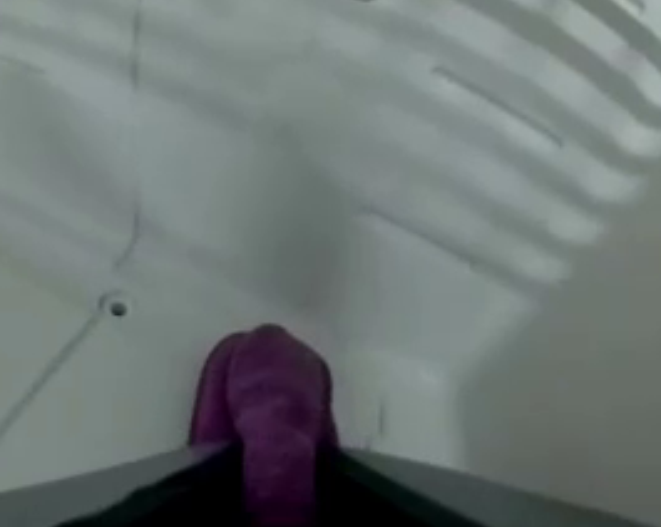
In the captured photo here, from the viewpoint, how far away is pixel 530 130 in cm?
12.3

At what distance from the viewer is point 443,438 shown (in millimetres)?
152

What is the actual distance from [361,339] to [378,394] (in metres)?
0.03

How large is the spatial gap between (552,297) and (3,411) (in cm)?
20.4

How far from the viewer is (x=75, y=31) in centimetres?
11.6

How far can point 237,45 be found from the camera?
11.9 cm

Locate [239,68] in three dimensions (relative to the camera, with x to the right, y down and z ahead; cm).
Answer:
(-3.1, -7.0, 12.3)

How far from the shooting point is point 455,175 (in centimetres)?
13.3

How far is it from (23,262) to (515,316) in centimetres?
21.5

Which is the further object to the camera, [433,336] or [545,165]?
[433,336]

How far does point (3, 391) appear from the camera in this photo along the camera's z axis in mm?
91

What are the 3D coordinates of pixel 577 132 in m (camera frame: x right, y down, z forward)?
(0.089, -0.046, 0.120)

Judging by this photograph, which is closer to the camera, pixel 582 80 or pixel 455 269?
pixel 582 80

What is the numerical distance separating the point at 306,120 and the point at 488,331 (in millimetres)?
116

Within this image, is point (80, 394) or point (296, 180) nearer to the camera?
point (80, 394)

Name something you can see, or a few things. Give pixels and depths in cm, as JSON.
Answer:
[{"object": "purple cloth", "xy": [264, 394], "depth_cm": 10.8}]

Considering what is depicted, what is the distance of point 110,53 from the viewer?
0.395 feet

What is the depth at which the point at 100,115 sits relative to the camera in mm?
132
